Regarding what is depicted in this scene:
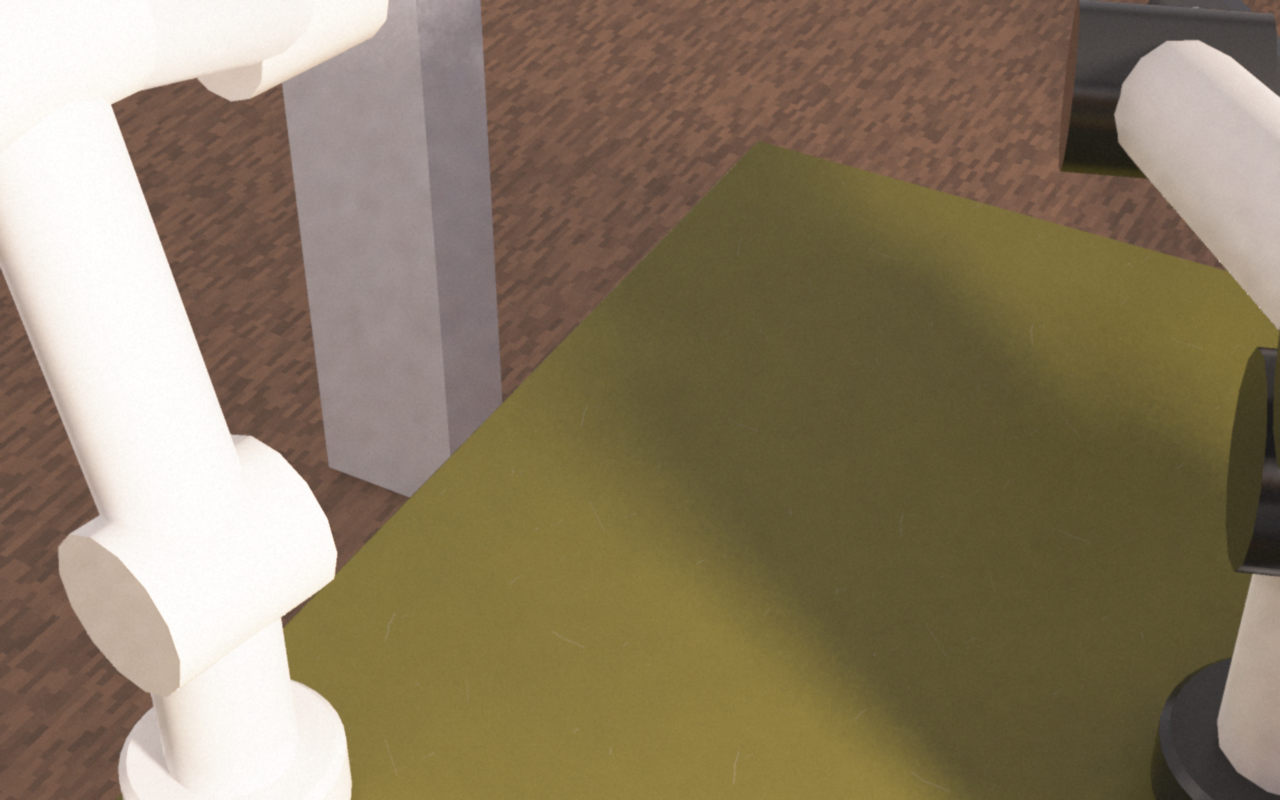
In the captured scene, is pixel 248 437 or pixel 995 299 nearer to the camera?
pixel 248 437

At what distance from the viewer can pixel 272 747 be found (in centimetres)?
88.5

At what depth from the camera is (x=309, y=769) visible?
0.902 metres

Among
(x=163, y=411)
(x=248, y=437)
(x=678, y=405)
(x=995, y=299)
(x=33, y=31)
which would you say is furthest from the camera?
(x=995, y=299)

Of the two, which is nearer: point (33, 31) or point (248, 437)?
point (33, 31)

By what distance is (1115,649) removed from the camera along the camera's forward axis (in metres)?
1.007

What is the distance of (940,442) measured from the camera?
1.131 m

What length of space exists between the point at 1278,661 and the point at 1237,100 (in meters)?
0.250

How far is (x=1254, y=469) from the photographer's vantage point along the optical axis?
2.629 feet

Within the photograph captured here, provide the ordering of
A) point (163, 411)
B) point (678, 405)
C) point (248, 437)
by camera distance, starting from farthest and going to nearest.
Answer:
point (678, 405) → point (248, 437) → point (163, 411)

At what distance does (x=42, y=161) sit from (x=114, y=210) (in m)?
0.032

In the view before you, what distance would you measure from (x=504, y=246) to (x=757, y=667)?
167.4cm

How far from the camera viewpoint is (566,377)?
117.7cm

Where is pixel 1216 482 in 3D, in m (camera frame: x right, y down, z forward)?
(0.303, 0.043, 1.104)

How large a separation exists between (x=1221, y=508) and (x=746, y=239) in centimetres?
34.4

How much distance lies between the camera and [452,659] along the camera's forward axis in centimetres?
100.3

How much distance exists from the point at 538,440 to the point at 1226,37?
0.409 m

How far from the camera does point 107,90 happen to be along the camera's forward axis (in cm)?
75.2

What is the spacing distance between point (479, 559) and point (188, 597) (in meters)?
0.274

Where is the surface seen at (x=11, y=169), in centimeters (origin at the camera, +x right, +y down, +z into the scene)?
(-22.1, -8.1, 74.0)

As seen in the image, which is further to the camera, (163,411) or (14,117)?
(163,411)

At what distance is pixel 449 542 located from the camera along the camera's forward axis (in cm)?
106.9

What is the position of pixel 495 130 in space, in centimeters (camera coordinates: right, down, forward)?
(-19.6, -36.5, 284.7)
